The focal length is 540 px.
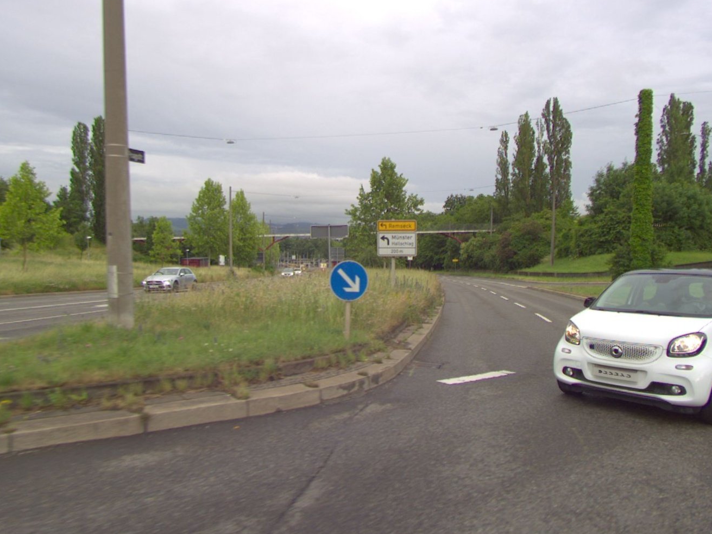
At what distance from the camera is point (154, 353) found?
19.5ft

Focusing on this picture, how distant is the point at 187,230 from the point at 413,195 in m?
31.5

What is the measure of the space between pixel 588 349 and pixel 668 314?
34.1 inches

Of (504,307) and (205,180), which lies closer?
(504,307)

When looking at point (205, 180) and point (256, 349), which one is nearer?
point (256, 349)

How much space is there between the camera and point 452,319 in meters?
15.9

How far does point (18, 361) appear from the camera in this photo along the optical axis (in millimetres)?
5166

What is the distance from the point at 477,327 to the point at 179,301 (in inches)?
280

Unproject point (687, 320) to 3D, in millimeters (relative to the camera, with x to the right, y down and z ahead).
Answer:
(3372, 530, 5719)

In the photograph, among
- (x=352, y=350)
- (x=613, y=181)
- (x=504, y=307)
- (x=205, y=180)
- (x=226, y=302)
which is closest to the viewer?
(x=352, y=350)

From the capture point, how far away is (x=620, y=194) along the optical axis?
6091cm

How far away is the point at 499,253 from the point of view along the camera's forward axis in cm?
7504

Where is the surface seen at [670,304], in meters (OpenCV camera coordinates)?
(4.15, 0.48, 7.41)

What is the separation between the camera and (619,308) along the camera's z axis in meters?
6.41

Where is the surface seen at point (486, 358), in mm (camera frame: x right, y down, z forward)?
(2081, 1411, 8810)

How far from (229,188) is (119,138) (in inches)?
2251

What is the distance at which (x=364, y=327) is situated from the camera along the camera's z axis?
934 cm

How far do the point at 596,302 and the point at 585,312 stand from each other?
1.69ft

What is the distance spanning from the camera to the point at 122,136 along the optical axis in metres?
8.29

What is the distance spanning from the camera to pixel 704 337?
5.73 metres

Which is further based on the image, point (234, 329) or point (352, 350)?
point (234, 329)

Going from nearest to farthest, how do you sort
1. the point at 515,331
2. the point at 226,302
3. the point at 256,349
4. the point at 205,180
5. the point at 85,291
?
1. the point at 256,349
2. the point at 226,302
3. the point at 515,331
4. the point at 85,291
5. the point at 205,180

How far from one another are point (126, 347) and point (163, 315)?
365cm
